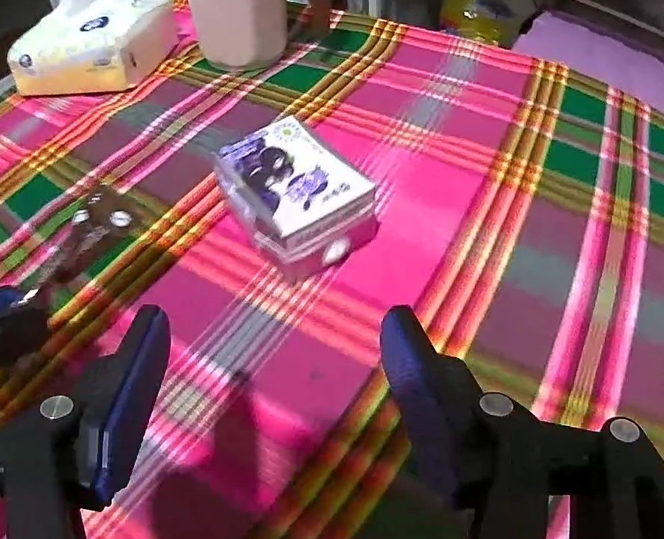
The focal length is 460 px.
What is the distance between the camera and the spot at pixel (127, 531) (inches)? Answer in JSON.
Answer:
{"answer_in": 5.7}
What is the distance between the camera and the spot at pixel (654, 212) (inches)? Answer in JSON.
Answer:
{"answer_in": 9.2}
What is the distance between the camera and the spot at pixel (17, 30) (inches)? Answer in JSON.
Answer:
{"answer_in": 71.0}
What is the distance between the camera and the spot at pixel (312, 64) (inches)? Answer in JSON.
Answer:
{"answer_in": 13.5}
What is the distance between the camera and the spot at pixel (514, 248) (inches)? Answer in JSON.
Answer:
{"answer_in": 8.8}
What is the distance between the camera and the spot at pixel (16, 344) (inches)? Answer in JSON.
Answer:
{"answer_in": 5.5}
